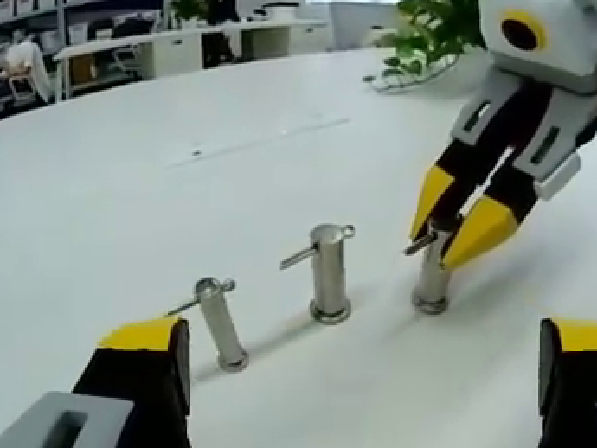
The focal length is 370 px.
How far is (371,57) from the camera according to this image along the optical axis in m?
1.111

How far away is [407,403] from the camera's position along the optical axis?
0.178 metres

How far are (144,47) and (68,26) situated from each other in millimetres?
2305

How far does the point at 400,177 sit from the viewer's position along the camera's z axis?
0.393 metres

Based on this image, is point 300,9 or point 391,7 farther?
point 300,9

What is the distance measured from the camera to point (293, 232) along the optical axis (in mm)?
318

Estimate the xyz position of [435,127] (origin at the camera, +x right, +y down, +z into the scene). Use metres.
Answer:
(0.213, -0.149, 0.529)

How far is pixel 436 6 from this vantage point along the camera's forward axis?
2.096ft

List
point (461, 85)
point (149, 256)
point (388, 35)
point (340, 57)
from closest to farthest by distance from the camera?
point (149, 256), point (461, 85), point (340, 57), point (388, 35)

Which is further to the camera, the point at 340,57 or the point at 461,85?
the point at 340,57

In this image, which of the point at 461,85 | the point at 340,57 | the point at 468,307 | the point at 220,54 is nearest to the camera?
the point at 468,307

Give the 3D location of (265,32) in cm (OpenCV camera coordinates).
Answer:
(-39.2, -194.5, 339.1)

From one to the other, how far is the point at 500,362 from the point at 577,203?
255 millimetres

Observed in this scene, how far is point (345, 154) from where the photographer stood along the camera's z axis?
0.450 metres

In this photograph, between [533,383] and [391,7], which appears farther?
[391,7]

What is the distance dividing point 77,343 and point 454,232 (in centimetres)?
25.6

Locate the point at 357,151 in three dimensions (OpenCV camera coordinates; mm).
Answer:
(75, -93, 457)

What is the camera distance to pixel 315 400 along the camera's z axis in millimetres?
186

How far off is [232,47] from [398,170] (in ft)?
13.555

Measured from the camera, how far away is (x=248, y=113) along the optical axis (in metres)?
0.608

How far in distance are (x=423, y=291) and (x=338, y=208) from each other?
0.140 metres

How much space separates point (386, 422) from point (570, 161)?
6.74 inches

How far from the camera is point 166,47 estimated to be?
2.537 m
